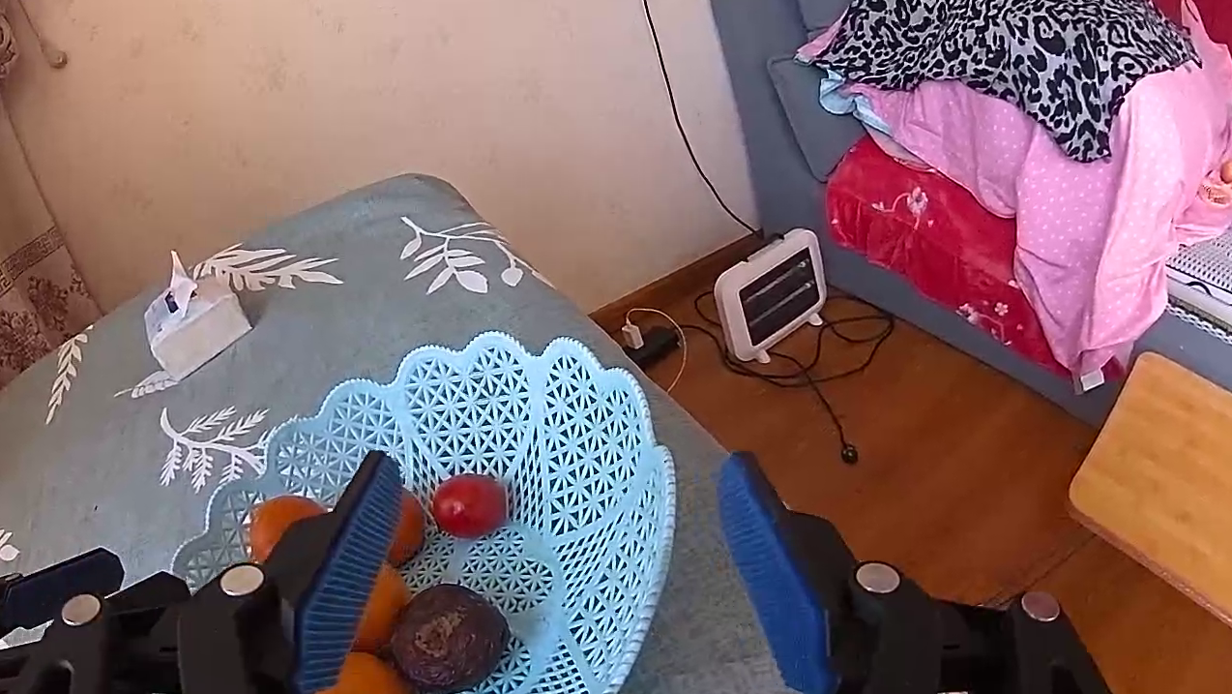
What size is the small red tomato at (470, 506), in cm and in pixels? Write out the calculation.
Real size ≈ 3.1 cm
Edge pixels: (431, 506), (507, 506)
Size in the image = 507 - 431 = 76 px
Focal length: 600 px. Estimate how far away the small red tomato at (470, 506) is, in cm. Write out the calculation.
Distance = focal length · real size / size in the image = 600 · 3.1 / 76 = 24.5 cm
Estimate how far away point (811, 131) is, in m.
1.40
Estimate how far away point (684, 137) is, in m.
1.59
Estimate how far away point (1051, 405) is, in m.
0.92
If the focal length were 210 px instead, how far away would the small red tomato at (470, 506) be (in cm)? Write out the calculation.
Distance = focal length · real size / size in the image = 210 · 3.1 / 76 = 8.6 cm
